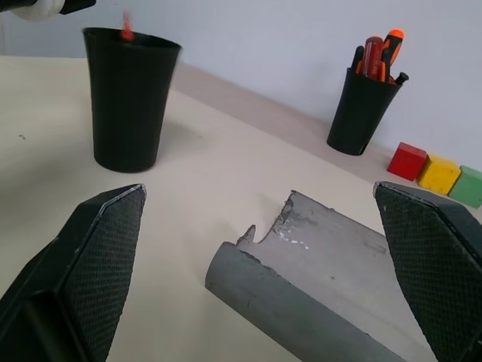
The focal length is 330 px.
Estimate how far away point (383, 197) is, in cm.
9.8
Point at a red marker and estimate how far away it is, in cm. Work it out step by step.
Pixel: (374, 42)
Endpoints: (370, 78), (374, 35)
Apparent span = √((374 - 370)² + (78 - 35)²) = 43 px
Actual span ≈ 6.1 cm
Depth = focal length · actual span / apparent span = 330 · 6.1 / 43 = 46.8 cm
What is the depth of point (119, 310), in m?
0.08
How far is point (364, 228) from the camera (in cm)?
24.3
